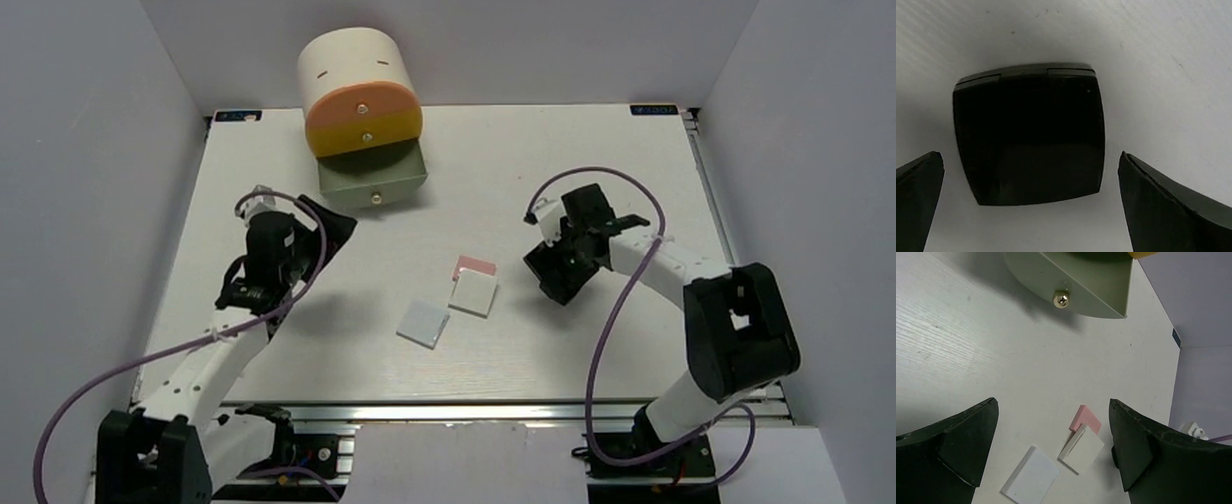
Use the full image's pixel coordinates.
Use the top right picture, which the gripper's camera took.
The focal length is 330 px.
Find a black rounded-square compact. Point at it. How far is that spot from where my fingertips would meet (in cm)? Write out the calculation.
Where the fingertips would meet: at (1029, 160), depth ≈ 14.9 cm
Black rounded-square compact: at (1028, 133), depth ≈ 14.7 cm
Forward = object depth − fingertip depth = 14.7 − 14.9 = -0.2 cm
Right of the fingertips ≈ 0.0 cm
Down from the fingertips ≈ -1.2 cm
Straight-line distance = √(forward² + right² + down²) = √((-0.2)² + 0.0² + (-1.2)²) = 1.2 cm
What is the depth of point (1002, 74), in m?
0.14
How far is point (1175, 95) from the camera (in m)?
0.16
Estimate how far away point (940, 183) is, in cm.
14.8
